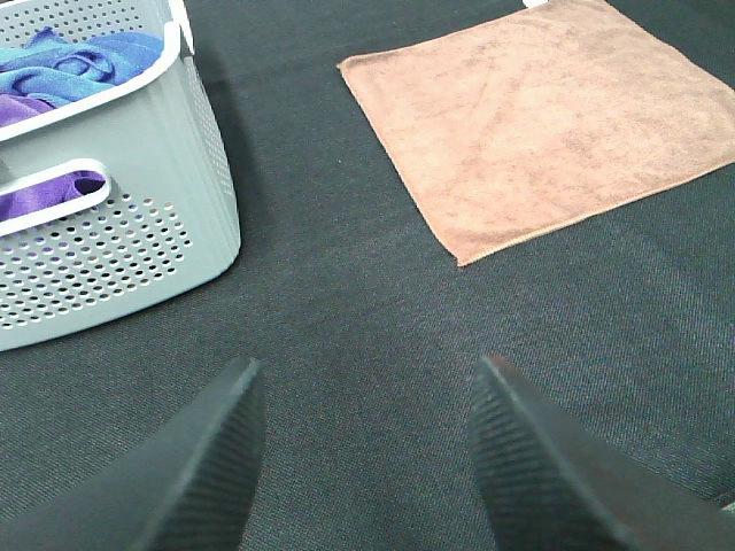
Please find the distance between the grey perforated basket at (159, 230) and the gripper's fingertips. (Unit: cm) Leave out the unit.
31.1
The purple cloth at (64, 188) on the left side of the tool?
Yes.
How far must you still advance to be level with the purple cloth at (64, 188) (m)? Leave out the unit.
0.244
